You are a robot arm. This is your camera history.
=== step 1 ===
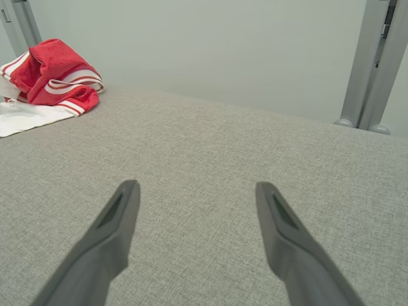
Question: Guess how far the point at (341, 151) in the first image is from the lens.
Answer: 0.307m

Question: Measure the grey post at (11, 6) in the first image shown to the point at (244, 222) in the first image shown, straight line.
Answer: 1.018m

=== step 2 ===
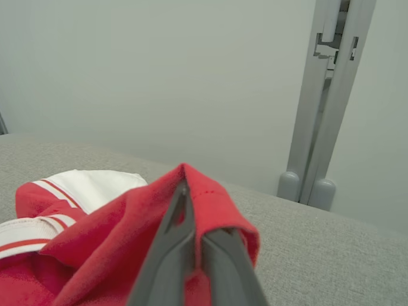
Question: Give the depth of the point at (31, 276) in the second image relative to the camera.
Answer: 0.174m

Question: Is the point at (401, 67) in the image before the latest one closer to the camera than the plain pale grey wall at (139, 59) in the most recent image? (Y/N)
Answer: Y

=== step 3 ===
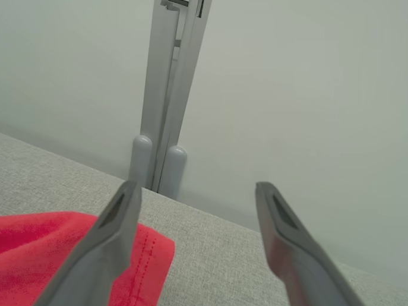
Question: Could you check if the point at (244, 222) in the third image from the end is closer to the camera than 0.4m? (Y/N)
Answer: Y

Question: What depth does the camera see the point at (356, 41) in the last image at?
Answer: 0.405m

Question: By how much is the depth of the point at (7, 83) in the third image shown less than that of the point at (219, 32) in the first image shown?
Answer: 0.114m

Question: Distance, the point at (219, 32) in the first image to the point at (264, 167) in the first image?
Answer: 0.486m

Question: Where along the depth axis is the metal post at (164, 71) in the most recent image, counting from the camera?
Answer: 0.486m

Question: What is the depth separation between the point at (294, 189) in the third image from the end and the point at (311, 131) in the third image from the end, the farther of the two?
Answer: 0.095m

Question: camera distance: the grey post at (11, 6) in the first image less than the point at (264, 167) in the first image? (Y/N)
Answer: N

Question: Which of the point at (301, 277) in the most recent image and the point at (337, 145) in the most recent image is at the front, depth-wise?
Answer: The point at (301, 277) in the most recent image

